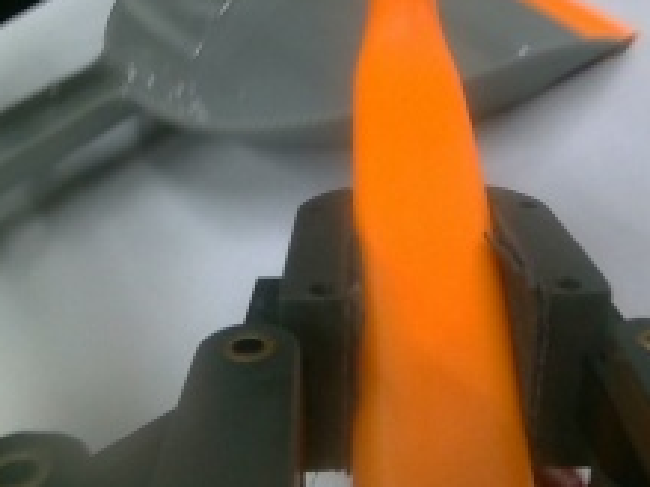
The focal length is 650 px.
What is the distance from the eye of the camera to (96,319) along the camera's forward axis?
0.675ft

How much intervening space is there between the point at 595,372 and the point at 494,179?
124mm

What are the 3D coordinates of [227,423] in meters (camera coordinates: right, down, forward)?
(-0.009, 0.016, 0.059)

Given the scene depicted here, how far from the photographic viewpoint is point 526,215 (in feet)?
0.304

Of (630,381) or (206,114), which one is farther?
(206,114)

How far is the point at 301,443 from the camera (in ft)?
0.200

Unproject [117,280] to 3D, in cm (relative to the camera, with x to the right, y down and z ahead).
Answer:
(-6.7, 1.2, 21.3)

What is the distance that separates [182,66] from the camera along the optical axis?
0.247 meters

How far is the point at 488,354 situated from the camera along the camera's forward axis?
79 millimetres

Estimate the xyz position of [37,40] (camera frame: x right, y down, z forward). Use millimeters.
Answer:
(-146, -103, 328)

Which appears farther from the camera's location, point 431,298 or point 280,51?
point 280,51

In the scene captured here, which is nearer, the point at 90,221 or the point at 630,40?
the point at 630,40

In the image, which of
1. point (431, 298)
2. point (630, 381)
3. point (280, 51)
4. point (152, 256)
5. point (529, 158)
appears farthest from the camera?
point (280, 51)

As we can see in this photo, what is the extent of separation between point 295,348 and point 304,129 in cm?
12.7

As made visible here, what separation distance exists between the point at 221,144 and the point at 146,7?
0.066 meters

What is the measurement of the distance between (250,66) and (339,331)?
19.9 cm

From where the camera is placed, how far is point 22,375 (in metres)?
0.202

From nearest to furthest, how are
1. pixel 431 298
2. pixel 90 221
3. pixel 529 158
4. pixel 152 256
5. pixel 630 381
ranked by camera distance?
1. pixel 630 381
2. pixel 431 298
3. pixel 529 158
4. pixel 152 256
5. pixel 90 221

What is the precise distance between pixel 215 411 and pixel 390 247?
1.44 inches

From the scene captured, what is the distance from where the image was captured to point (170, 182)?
233 millimetres

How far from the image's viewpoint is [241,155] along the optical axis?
0.229m

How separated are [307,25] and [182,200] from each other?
93mm

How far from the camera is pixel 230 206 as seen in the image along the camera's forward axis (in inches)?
8.52
